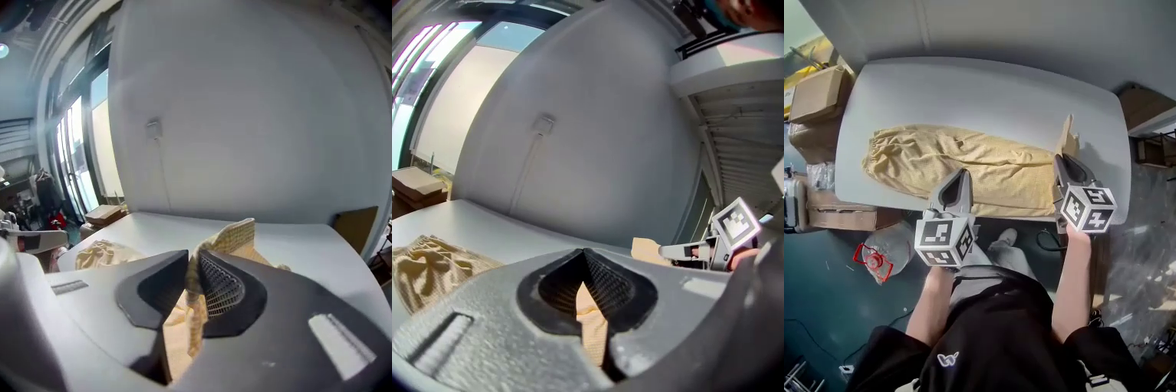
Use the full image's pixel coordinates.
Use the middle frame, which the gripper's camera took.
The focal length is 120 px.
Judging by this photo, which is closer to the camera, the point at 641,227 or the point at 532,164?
the point at 532,164

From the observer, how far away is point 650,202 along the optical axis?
97.5 cm

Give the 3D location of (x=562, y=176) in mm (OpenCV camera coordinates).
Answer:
(-139, -110, 632)

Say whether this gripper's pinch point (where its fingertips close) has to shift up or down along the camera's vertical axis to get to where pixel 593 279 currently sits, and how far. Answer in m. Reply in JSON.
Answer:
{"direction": "down", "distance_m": 0.023}

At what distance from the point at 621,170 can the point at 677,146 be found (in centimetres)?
85.3

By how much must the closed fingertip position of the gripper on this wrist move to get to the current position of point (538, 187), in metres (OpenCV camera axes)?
(-0.274, -0.099, 0.478)

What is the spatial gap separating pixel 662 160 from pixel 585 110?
80.8cm

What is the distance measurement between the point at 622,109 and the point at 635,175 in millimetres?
496

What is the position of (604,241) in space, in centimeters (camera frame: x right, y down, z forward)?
(12.6, 34.0, 84.1)

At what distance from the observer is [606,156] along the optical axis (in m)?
0.713

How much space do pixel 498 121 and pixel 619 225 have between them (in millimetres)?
1031

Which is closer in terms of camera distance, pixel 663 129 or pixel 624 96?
pixel 624 96

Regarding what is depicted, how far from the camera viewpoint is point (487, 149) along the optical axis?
1.454ft

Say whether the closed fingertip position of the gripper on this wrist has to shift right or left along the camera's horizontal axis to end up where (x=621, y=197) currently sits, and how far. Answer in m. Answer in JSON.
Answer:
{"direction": "right", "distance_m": 0.238}

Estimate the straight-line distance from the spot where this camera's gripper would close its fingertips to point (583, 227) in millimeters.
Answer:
649

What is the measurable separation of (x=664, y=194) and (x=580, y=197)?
905 mm

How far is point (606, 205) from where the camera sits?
78.2 centimetres

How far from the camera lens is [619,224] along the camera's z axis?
2.855ft

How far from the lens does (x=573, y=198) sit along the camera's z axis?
67.9cm

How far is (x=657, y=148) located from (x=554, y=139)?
2.843 ft

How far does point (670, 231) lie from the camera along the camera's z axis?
1.338 meters

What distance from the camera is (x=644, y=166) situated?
33.70 inches

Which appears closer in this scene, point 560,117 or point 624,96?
point 560,117

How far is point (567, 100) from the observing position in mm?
537

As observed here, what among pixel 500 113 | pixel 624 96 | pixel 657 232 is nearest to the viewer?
pixel 500 113

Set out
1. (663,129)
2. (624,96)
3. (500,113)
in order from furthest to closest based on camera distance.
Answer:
(663,129) → (624,96) → (500,113)

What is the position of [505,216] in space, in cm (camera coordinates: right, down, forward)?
(-42.1, 11.0, 50.9)
